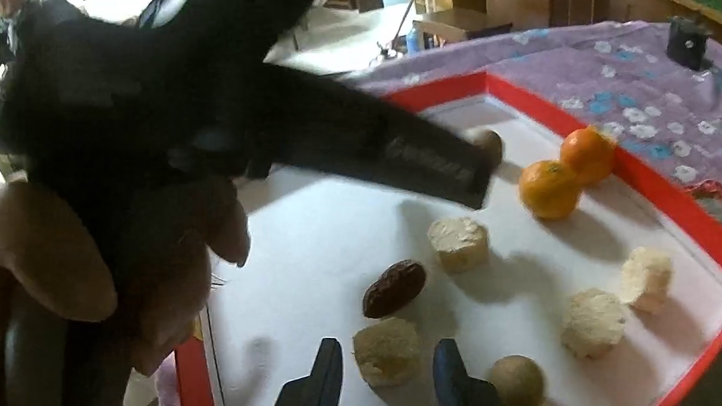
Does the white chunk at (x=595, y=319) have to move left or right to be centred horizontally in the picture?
left
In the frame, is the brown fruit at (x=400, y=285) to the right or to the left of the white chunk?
left
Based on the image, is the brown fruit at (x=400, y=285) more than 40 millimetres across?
No.
